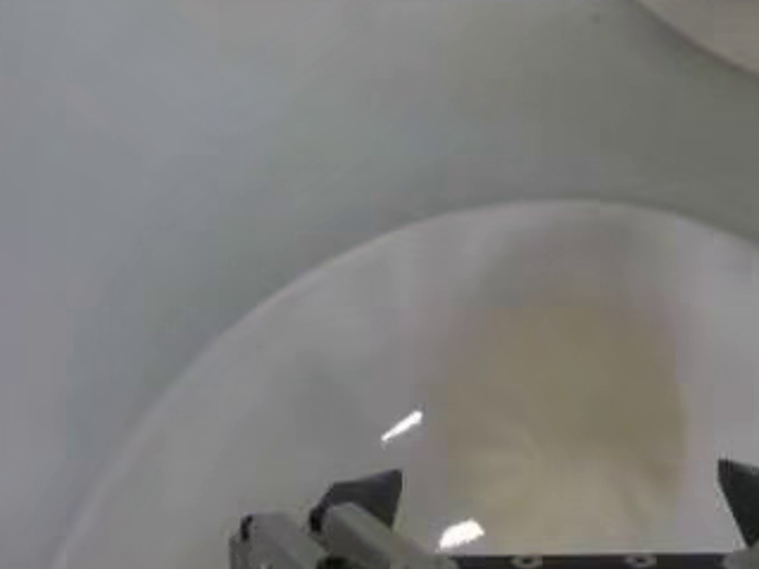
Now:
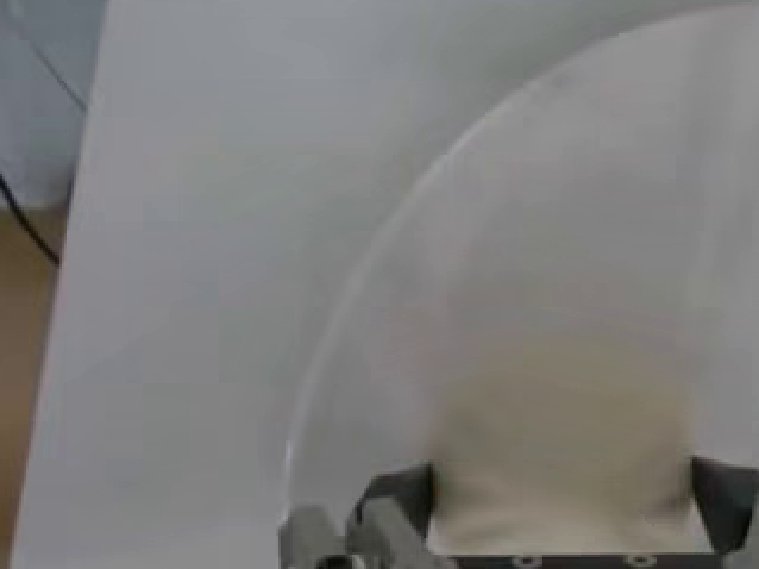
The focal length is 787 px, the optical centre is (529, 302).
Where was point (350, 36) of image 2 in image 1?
[92, 253]
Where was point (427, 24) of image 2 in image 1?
[172, 235]
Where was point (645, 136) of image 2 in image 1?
[390, 337]
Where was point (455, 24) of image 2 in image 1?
[202, 232]
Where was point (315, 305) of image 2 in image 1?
[66, 526]
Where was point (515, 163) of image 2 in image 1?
[251, 380]
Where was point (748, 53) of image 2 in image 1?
[483, 253]
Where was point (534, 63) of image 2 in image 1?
[285, 263]
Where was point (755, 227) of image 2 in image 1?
[516, 408]
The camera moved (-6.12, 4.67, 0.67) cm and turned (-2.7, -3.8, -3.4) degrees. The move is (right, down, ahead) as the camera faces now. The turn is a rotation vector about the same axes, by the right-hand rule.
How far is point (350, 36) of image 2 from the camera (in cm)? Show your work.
Match in image 1: (92, 253)
Lens distortion: small
With the camera's turn undone = (92, 253) rotated by (2.7, 3.8, 3.4) degrees = (161, 194)
Disparity in x = 161 − 350 = -189 px
Pixels from centre = 161 − 529 = -368 px
Depth = (focal length × move right − pixels from centre × move ahead) ÷ disparity = (787 × (-6.12) − (-368) × 0.67) ÷ (-189) = (-4816.44 − (-246.56)) ÷ (-189) = -4569.88 ÷ (-189) = 24.2 cm
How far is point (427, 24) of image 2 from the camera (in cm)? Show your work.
Match in image 1: (172, 235)
Lens distortion: small
With the camera's turn undone = (172, 235) rotated by (2.7, 3.8, 3.4) degrees = (237, 181)
Disparity in x = 237 − 427 = -190 px
Pixels from centre = 237 − 529 = -292 px
Depth = (focal length × move right − pixels from centre × move ahead) ÷ disparity = (787 × (-6.12) − (-292) × 0.67) ÷ (-190) = (-4816.44 − (-195.64)) ÷ (-190) = -4620.8 ÷ (-190) = 24.3 cm
